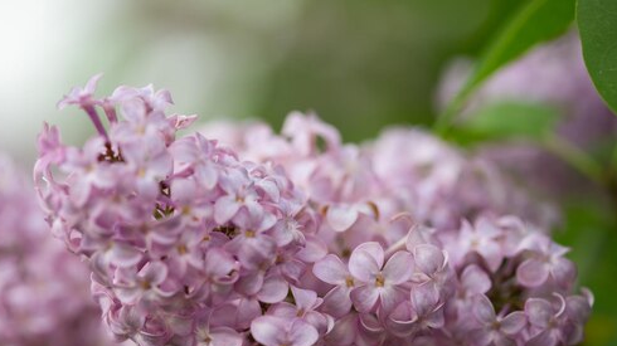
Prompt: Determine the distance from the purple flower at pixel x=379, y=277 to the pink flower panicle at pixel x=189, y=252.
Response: 1.7in

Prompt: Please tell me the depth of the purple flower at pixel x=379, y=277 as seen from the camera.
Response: 12.0in

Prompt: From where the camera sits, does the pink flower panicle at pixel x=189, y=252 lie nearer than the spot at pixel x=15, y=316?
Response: yep

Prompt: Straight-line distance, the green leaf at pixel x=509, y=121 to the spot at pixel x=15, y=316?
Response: 5.6in

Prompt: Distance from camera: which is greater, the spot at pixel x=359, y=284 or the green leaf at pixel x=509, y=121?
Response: the green leaf at pixel x=509, y=121

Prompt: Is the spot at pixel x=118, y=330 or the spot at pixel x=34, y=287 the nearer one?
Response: the spot at pixel x=118, y=330

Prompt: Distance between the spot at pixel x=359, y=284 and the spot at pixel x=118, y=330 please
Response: 2.0in

